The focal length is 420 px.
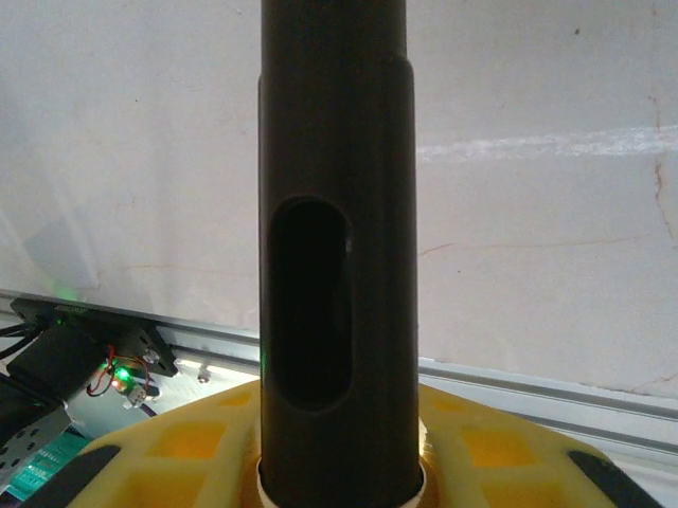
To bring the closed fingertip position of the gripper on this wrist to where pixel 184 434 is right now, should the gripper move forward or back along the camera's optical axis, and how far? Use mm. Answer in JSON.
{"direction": "back", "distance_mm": 22}

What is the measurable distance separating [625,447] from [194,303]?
28.4cm

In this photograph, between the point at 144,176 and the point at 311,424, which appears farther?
the point at 144,176

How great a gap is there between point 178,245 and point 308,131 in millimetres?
235

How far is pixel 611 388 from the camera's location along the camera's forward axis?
20.6 centimetres

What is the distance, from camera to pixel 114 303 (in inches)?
13.90

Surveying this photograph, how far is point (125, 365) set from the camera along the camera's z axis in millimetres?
411

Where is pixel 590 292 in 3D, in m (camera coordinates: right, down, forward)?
(0.108, 0.016, 0.176)

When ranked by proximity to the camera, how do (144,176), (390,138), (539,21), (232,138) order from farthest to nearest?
1. (144,176)
2. (232,138)
3. (539,21)
4. (390,138)

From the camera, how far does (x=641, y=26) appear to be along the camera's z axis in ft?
0.39

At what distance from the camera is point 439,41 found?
138mm

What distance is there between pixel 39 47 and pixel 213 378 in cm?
27.4

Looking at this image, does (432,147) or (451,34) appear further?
(432,147)

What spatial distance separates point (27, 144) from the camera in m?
0.26

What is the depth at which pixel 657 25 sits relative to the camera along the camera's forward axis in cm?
11.6

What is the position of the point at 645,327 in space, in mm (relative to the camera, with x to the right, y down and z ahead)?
(133, 32, 177)

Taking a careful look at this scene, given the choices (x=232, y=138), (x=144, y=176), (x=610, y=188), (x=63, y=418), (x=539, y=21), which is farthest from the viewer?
(x=63, y=418)

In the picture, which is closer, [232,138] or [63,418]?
[232,138]

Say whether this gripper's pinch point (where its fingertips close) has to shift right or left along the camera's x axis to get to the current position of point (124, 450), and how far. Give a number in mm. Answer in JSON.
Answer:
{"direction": "left", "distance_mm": 35}

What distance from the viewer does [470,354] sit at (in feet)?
0.75

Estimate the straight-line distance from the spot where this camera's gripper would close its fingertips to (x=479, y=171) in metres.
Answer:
0.11

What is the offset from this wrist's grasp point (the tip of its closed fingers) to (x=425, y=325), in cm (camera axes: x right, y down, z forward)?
(4.7, 0.5, 13.4)

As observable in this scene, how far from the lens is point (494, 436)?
7.1 cm

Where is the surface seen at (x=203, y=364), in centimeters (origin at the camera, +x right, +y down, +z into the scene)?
(-11.7, 9.7, 36.4)

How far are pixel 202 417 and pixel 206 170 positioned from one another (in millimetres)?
164

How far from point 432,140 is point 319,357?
0.13 m
